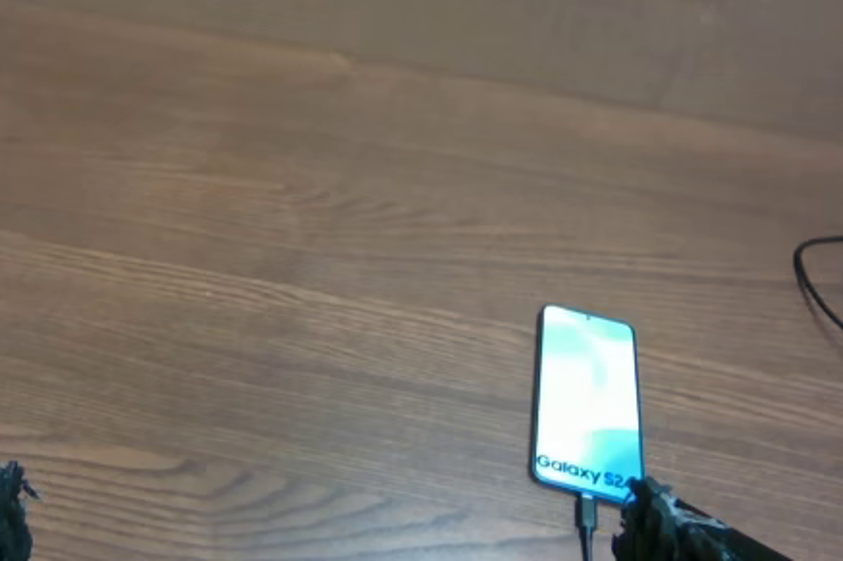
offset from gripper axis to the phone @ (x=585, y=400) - Right by 0.186 metres; down by 0.198 metres
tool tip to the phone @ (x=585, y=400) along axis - 0.308 metres
